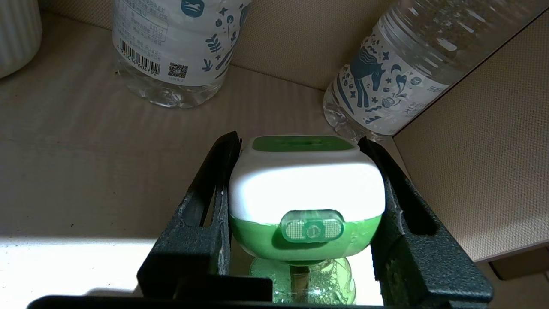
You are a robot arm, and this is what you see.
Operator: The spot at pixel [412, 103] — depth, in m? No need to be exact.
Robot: 0.20 m.
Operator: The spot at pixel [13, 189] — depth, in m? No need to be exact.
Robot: 0.12 m.
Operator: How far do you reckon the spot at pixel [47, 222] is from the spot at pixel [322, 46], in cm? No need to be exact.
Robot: 20 cm.
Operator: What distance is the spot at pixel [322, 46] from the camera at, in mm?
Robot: 218 mm.
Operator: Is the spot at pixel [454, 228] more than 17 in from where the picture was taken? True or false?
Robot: False.
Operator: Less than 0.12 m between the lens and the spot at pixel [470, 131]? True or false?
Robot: False.
